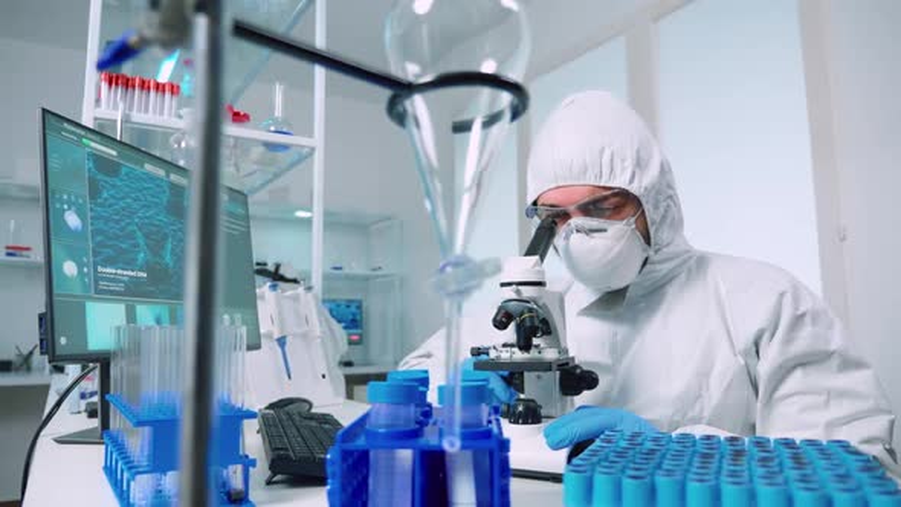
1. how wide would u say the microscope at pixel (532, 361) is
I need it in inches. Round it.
Around 7 in.
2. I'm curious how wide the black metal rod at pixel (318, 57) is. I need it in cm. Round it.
Around 1 cm.
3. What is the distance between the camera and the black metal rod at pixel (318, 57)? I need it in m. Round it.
Around 0.51 m.
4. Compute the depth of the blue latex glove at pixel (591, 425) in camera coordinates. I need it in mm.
Around 877 mm.
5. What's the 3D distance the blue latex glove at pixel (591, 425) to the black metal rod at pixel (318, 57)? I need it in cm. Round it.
Around 57 cm.
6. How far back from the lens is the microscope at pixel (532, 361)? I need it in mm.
Around 959 mm.
